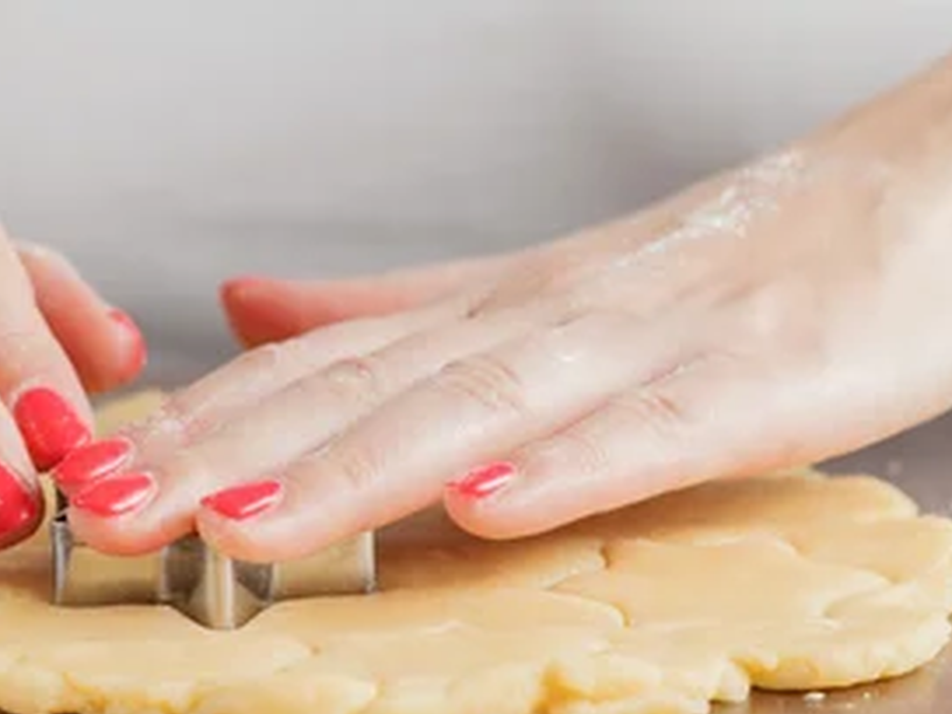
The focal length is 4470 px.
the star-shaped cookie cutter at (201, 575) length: 5.2 centimetres
